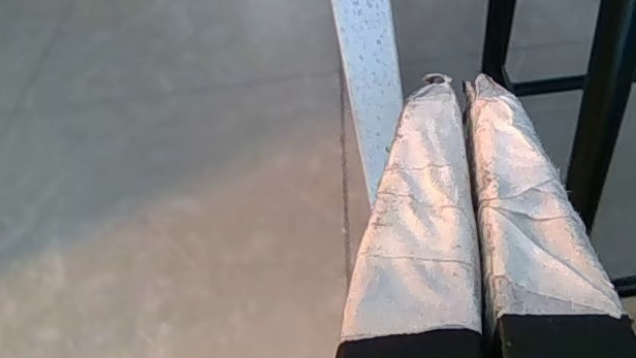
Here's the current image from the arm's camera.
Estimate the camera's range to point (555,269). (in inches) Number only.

3.3

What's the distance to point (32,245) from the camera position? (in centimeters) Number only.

106.9

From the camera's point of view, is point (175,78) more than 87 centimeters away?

yes

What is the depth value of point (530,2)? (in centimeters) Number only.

129.2

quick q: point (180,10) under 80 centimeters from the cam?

no

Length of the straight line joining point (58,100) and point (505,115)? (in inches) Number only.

51.9

